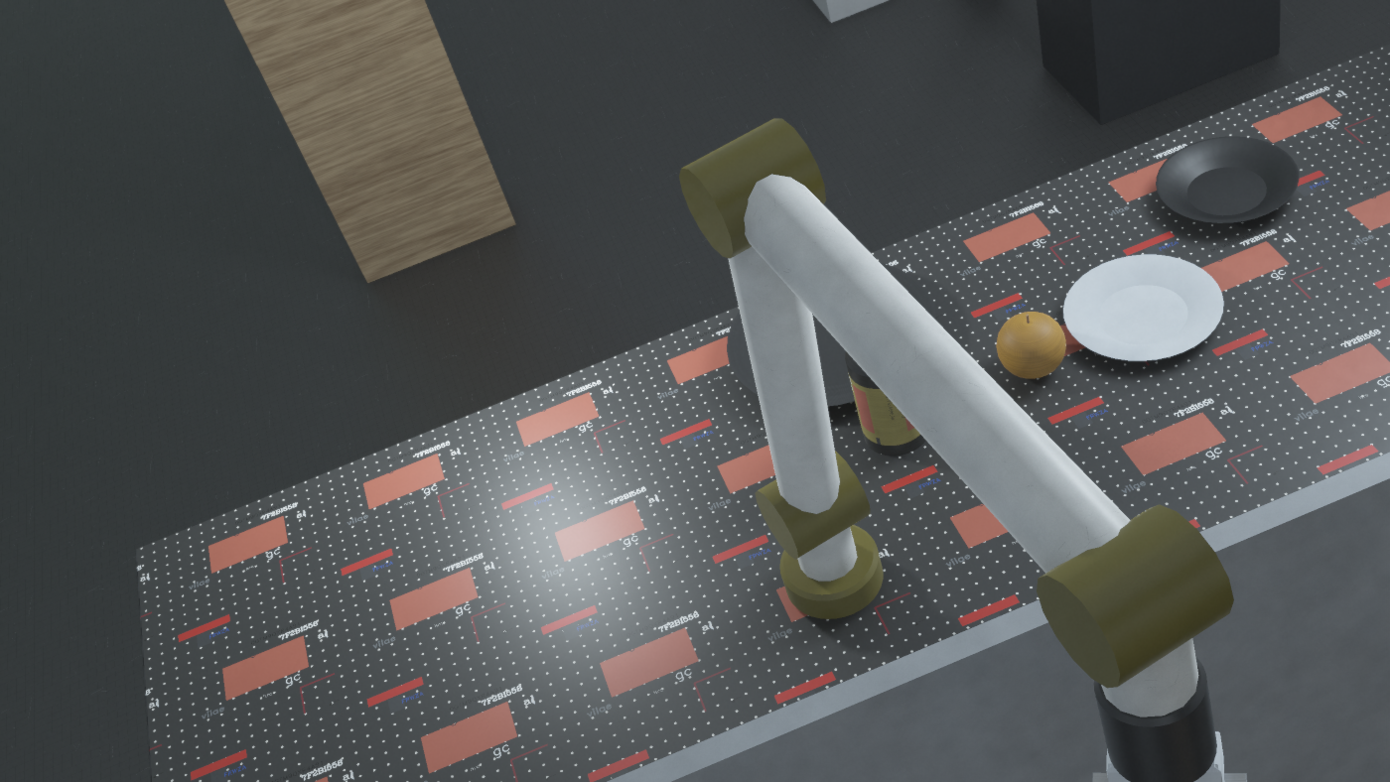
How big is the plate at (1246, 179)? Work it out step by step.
Real size ≈ 14.3 cm
Opposite edges: (1156, 179), (1298, 179)
Size in the image = 1298 - 1156 = 142 px
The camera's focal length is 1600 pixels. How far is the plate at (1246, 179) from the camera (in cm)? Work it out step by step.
Distance from the camera = focal length * real size / size in the image = 1600 * 14.3 / 142 = 161.1 cm
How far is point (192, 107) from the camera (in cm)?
410.7
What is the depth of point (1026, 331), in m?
1.554
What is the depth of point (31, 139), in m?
4.192
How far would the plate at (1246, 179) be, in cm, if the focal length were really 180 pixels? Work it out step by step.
Distance from the camera = focal length * real size / size in the image = 180 * 14.3 / 142 = 18.1 cm
